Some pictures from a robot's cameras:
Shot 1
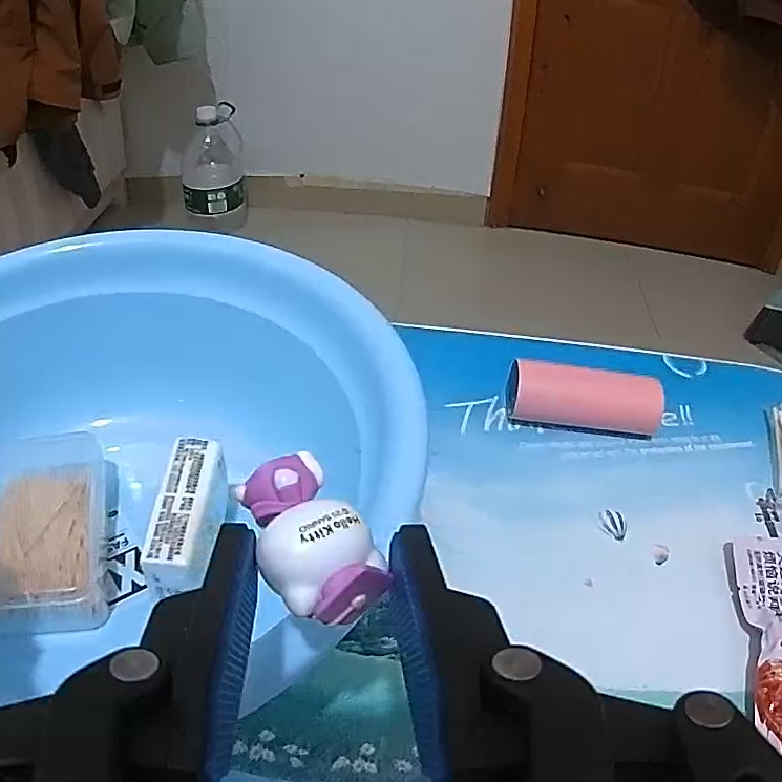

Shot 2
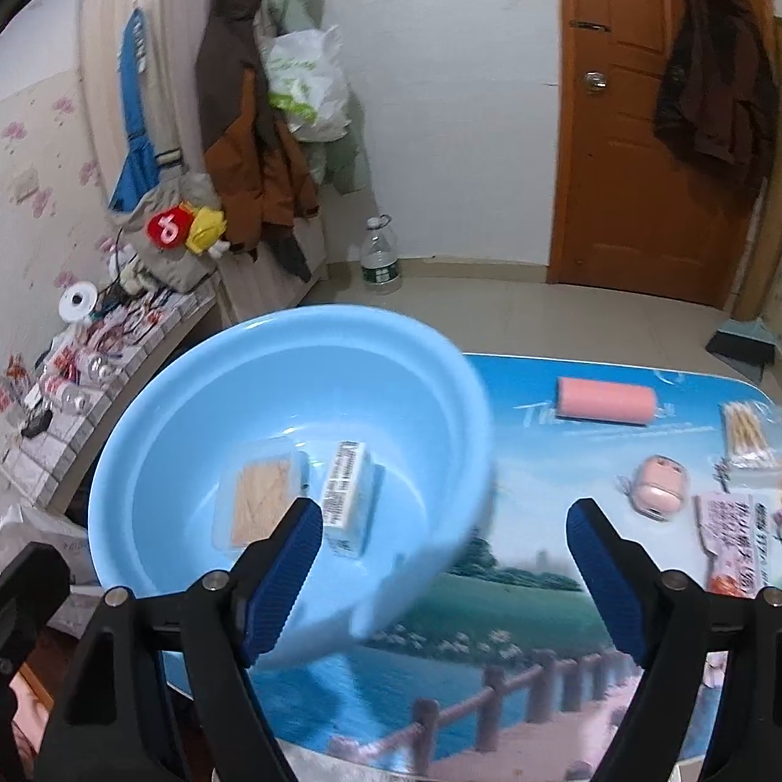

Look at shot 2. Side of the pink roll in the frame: right.
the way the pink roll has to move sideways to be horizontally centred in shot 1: left.
